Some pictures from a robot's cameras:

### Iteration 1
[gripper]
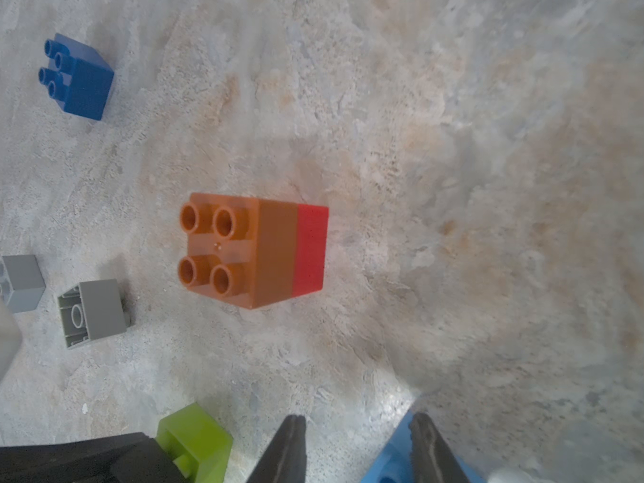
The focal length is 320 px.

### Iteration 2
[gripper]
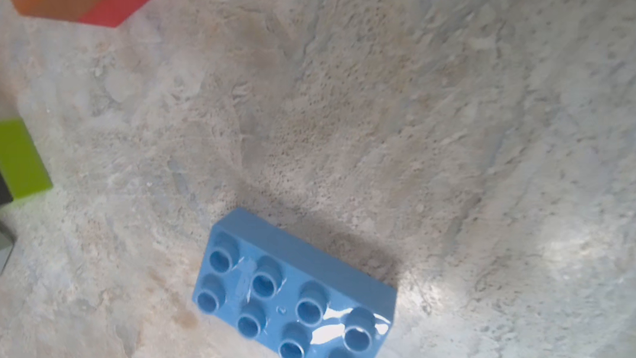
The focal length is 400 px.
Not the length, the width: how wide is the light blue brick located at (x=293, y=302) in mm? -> 37 mm
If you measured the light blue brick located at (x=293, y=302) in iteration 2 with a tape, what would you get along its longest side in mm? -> 64 mm
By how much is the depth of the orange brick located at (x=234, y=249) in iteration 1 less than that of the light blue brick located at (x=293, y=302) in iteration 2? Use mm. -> 34 mm
